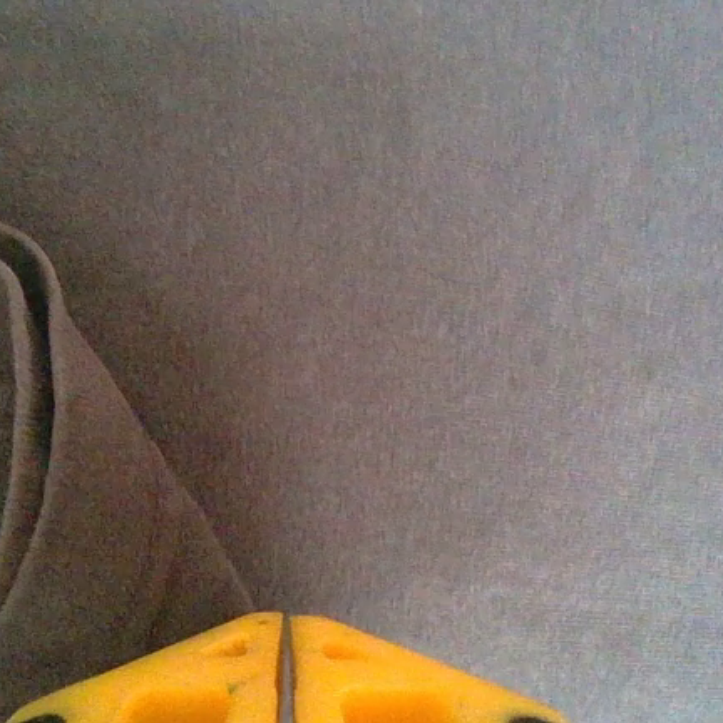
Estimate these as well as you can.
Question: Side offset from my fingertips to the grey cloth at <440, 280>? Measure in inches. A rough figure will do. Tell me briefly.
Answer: Just about 1 in to the right.

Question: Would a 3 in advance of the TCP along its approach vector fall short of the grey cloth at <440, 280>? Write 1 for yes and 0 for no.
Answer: 0

